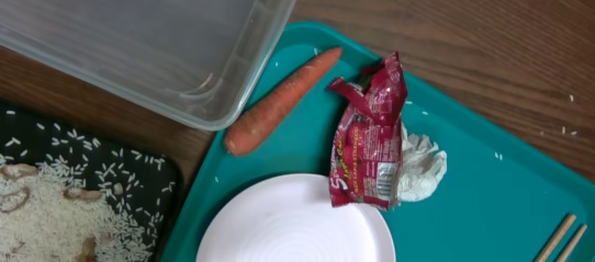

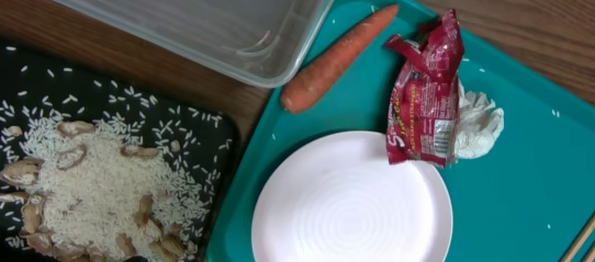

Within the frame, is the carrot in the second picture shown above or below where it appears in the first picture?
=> Above.
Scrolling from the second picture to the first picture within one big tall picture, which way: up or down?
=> Up.
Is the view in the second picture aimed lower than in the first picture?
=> Yes.
